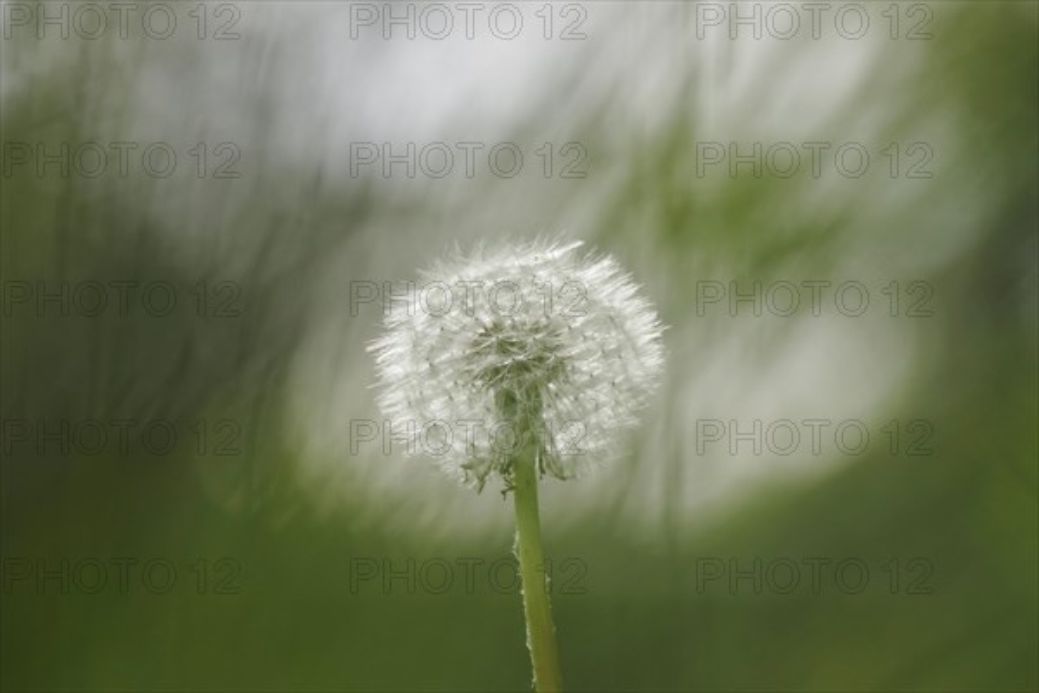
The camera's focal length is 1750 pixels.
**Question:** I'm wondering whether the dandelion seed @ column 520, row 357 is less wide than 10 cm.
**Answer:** yes

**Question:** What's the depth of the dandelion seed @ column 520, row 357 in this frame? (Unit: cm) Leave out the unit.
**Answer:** 26.4

